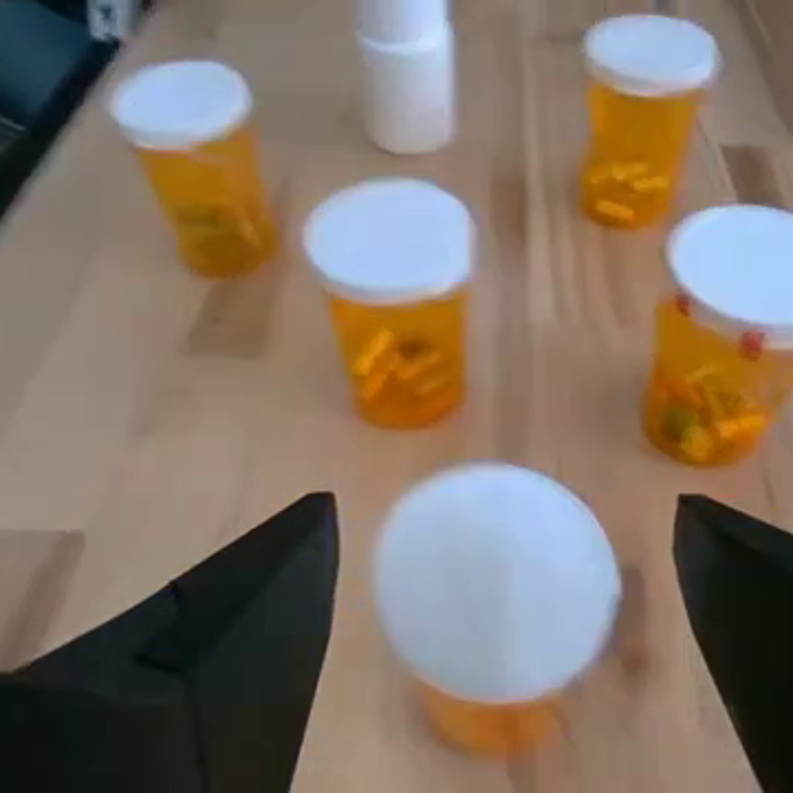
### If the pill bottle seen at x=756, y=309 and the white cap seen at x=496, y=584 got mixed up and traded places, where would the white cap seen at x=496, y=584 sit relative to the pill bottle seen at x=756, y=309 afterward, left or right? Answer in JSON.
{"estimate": "right"}

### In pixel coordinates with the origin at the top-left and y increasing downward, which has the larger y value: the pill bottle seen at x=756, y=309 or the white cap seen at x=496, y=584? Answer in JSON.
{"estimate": "the white cap"}

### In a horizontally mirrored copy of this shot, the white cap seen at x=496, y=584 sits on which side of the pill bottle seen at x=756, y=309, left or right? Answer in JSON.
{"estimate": "right"}

